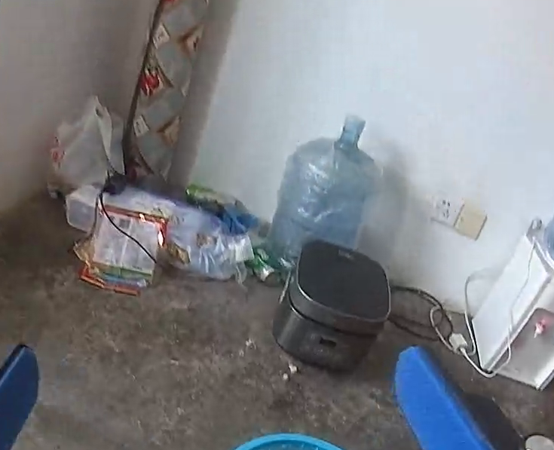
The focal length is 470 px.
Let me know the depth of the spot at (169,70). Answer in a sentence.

It's 4.1 ft away.

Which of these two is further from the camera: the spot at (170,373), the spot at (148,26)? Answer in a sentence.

I think the spot at (148,26).

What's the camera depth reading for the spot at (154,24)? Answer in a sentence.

Its depth is about 3.9 ft.

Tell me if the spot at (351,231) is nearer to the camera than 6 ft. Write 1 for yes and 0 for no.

1

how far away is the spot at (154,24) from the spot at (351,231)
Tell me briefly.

~2.6 ft

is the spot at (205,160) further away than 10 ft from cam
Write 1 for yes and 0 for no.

0

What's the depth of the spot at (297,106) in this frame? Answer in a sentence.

The depth is 4.4 ft.

